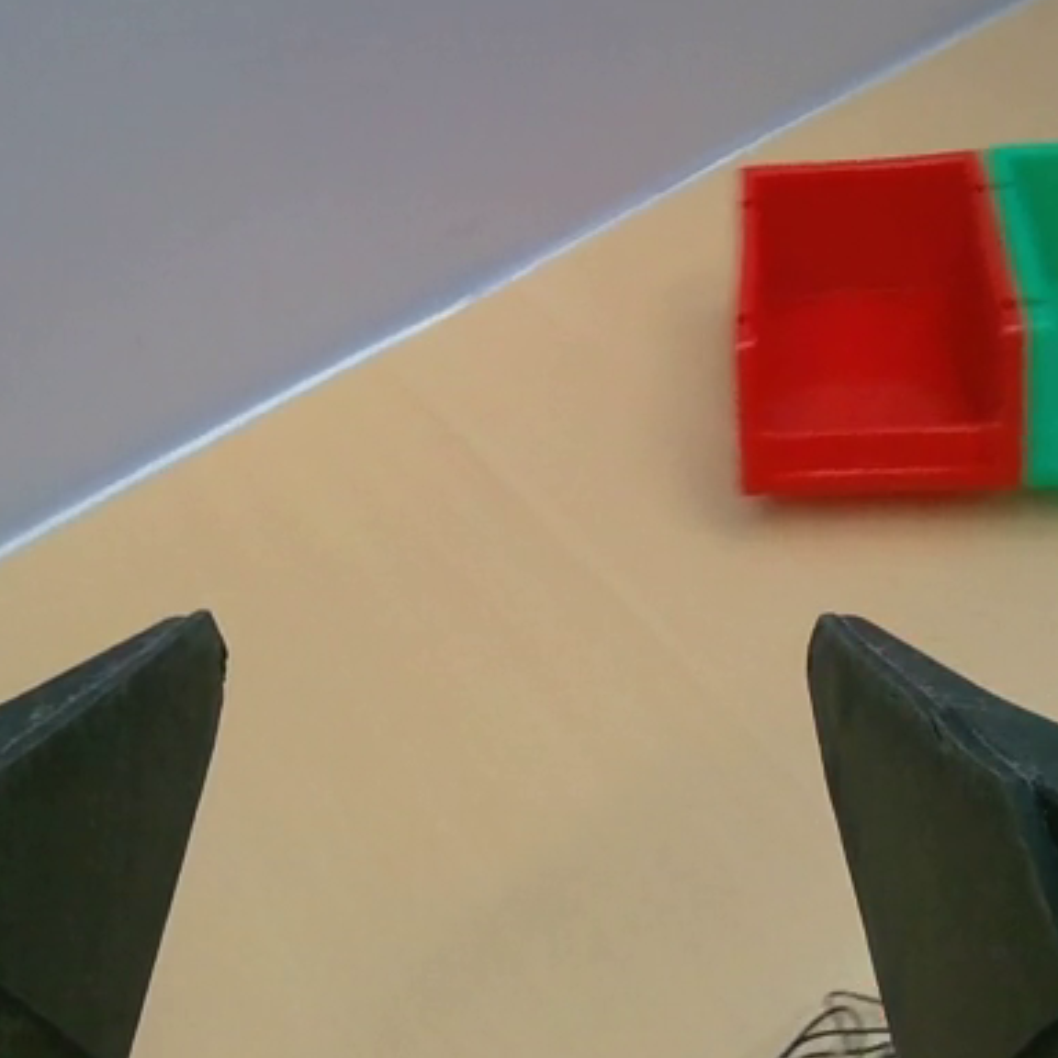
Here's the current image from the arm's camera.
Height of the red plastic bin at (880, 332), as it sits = 76 mm
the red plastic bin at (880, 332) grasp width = 116 mm
